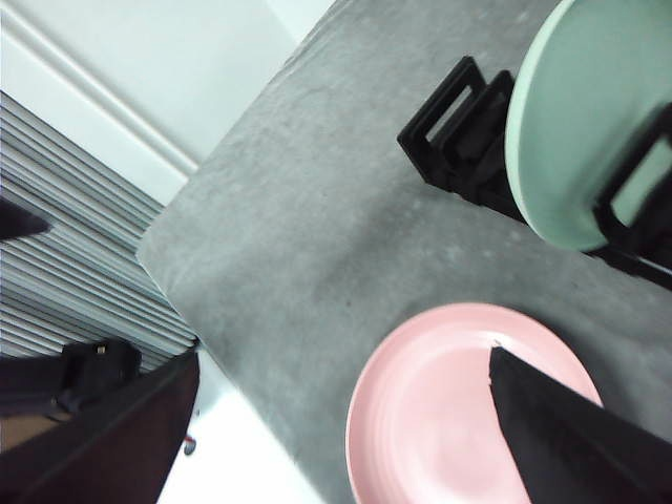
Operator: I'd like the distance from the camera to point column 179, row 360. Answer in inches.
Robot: It's about 4.5 in away.
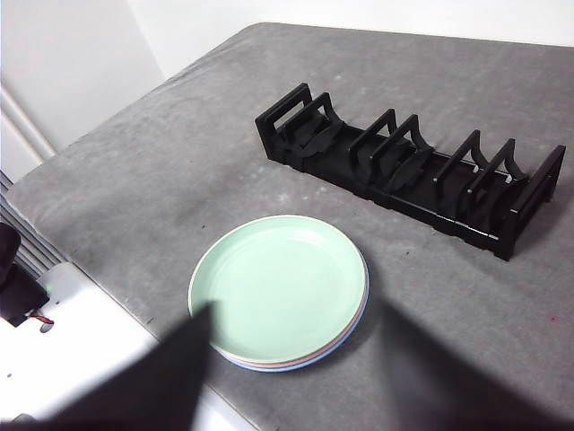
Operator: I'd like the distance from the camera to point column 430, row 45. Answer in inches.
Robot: It's about 32.5 in away.
